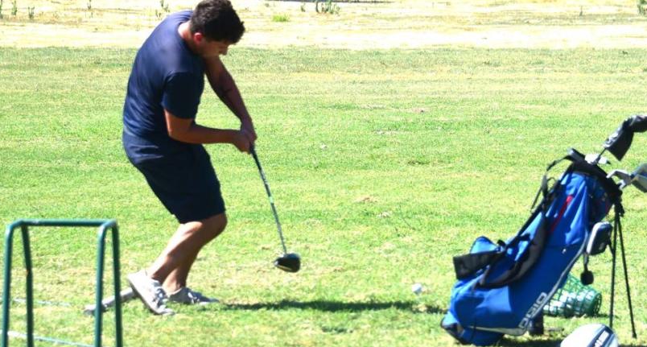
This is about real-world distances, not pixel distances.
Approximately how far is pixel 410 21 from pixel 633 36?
32.8 ft

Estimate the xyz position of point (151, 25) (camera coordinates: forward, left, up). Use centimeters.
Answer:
(3928, 544, 469)

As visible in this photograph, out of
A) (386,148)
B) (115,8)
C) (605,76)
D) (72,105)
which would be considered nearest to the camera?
(386,148)

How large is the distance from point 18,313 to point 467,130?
10.3 meters

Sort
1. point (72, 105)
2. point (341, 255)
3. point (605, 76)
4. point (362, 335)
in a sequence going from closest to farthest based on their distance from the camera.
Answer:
1. point (362, 335)
2. point (341, 255)
3. point (72, 105)
4. point (605, 76)

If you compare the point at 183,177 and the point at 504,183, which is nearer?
the point at 183,177

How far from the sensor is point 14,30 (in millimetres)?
35095

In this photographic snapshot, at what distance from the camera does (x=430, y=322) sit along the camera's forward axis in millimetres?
7158

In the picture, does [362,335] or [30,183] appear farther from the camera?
[30,183]

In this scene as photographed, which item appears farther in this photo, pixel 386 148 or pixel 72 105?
pixel 72 105

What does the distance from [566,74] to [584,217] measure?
19050 mm

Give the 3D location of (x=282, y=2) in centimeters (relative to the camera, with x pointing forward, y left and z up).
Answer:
(5342, 179, 736)

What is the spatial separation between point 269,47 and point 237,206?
21.0 meters

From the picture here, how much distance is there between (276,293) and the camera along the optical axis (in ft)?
26.3

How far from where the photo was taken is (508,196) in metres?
12.0

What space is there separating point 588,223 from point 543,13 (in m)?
41.4

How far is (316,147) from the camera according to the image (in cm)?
1532

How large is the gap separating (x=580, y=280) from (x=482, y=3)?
48420 mm

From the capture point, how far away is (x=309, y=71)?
25.6 metres

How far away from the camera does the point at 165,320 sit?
7.20 metres

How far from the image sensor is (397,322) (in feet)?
23.5

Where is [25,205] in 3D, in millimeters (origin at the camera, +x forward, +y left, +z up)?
(11417, 2737, -295)

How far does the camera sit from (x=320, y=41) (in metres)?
34.2
